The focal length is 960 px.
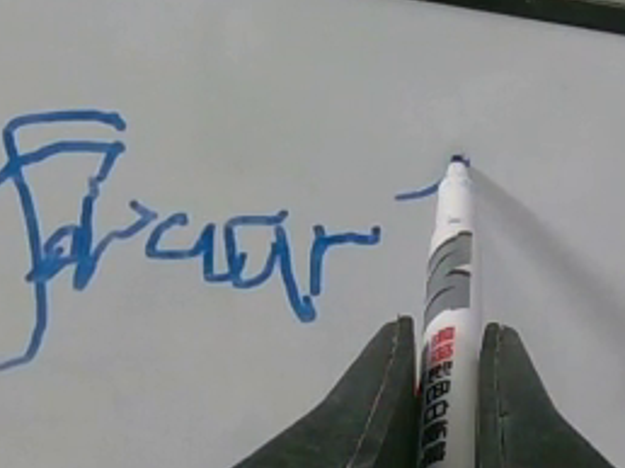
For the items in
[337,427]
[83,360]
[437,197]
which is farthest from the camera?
[83,360]

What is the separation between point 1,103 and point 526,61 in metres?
0.11

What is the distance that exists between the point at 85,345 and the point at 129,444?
3.2 cm

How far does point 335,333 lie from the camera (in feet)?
0.77

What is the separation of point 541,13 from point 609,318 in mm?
80

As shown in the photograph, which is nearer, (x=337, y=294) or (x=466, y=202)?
(x=466, y=202)

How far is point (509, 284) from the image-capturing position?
8.85 inches

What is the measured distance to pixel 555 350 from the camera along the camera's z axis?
23.3cm

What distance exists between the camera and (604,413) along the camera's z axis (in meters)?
0.24

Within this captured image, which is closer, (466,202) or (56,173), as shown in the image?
(466,202)

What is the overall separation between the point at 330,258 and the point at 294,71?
0.05 meters

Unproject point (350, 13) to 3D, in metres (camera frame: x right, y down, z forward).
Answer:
(0.008, -0.045, 0.197)

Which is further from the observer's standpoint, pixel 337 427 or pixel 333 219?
pixel 333 219

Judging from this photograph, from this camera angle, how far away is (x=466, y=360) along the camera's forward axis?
5.49 inches

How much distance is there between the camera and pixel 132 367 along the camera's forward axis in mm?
245

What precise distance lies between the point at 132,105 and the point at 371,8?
0.06 metres

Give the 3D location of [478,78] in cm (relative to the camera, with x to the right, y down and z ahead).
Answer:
(3.6, -3.3, 20.1)

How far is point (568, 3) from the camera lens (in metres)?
0.19

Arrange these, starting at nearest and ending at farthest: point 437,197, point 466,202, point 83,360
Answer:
point 466,202
point 437,197
point 83,360

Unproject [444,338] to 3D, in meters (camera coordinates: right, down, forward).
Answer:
(0.020, 0.016, 0.146)

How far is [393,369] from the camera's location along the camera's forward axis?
123 mm

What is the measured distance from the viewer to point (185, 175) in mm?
219

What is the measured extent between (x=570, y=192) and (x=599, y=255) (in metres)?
0.02
